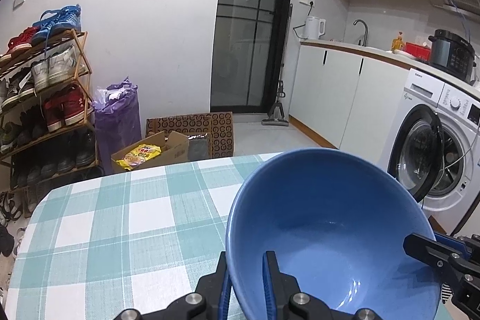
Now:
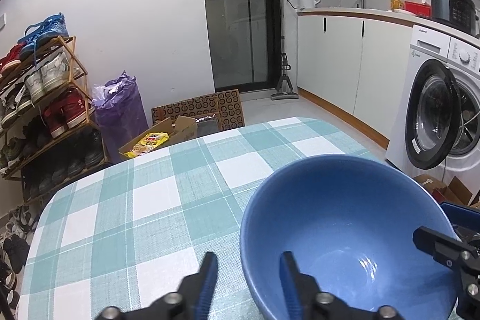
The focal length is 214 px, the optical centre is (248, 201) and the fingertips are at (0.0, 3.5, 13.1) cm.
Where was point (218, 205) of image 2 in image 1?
[208, 230]
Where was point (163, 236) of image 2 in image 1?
[157, 252]
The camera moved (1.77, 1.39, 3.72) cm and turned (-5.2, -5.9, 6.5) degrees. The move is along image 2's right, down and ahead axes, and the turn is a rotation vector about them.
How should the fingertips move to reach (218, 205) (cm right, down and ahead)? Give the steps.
In image 1: (208, 230)
Lens distortion: small
Without the rotation = (208, 230) rotated by (5.2, 5.9, -6.5) degrees = (233, 213)
Parallax in x = 233 − 218 = 15 px
Pixels from centre = 233 − 248 = -15 px
Depth = (focal length × move right − pixels from centre × move ahead) / parallax = (214 × 1.77 − (-15) × 3.72) / 15 = (378.78 − (-55.8)) / 15 = 434.58 / 15 = 29.0 cm
Right of the camera = (x − centre x) × depth / focal length = (218 − 248) × 29.0 / 214 = -4.1 cm
Down from the camera = (y − centre y) × depth / focal length = (205 − 201) × 29.0 / 214 = 0.5 cm
Offset = (right, down, depth) − fingertips = (-4.1, 0.5, 29.0) − (0.0, 3.5, 13.1) = (-4.1, -3.0, 15.9) cm
Would closing now pinch that exact spot? no
